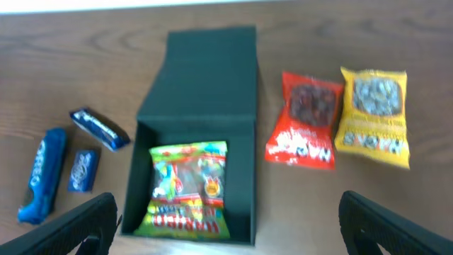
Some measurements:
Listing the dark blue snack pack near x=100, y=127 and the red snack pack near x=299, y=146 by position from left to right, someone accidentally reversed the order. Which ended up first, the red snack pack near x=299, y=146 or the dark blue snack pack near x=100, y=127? The red snack pack.
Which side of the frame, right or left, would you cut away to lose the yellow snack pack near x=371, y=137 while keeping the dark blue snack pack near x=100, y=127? Right.
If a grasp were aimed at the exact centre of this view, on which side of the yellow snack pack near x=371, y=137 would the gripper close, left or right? Left.
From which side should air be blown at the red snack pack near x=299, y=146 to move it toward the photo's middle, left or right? Right.
